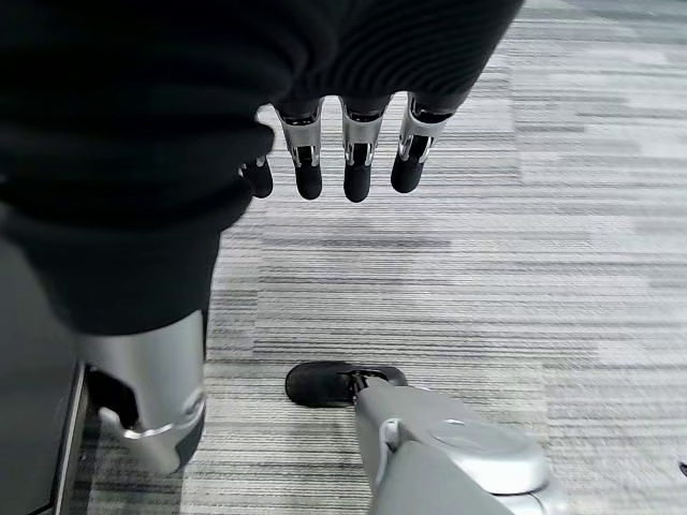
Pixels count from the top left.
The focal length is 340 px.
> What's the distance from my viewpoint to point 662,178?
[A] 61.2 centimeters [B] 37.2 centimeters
A
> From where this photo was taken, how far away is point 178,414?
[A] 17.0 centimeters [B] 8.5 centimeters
B
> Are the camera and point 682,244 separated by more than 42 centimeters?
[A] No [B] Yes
B
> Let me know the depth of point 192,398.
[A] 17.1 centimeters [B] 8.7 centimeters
B
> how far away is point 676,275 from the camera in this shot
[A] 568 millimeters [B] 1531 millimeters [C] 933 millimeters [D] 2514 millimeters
A
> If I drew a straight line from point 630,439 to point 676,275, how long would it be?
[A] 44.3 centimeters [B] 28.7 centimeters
B
